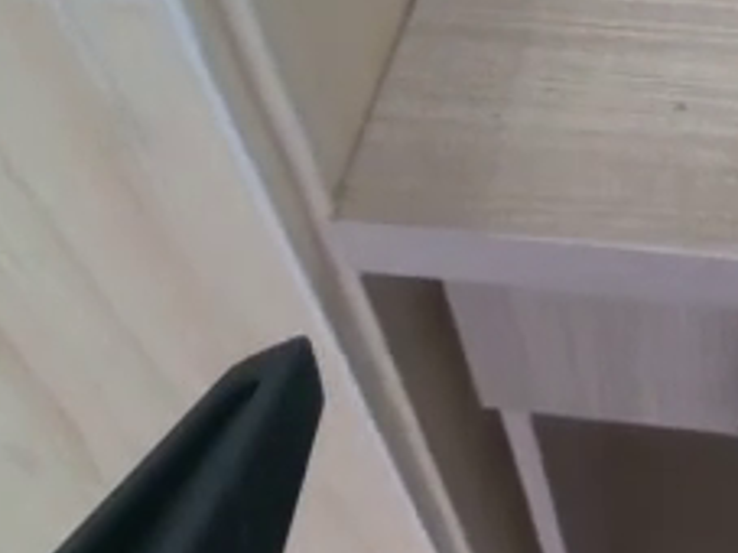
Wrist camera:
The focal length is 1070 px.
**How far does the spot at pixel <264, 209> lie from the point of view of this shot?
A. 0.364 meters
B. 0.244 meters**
A. 0.364 meters

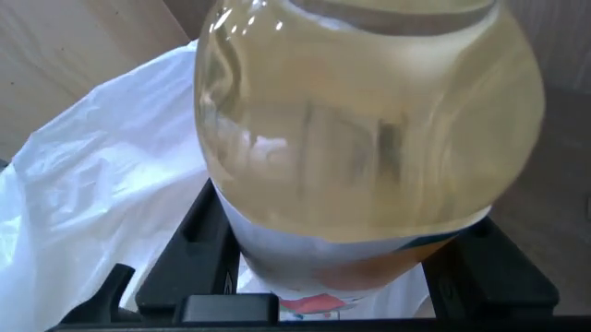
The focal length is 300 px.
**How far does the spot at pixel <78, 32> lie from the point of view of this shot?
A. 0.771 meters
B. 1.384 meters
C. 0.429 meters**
C. 0.429 meters

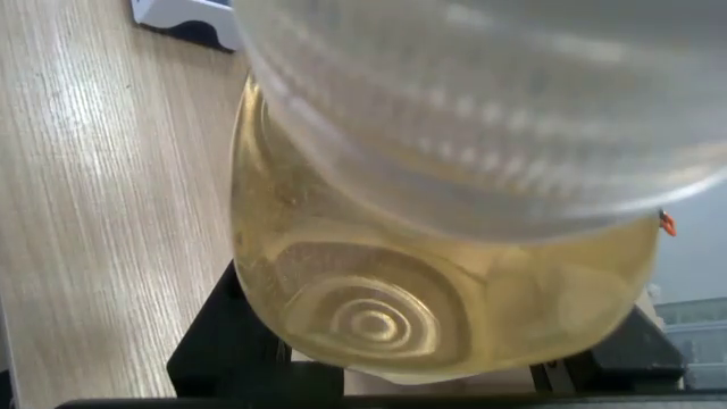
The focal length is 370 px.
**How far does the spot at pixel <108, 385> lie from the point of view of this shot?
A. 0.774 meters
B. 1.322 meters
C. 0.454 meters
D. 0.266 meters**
D. 0.266 meters

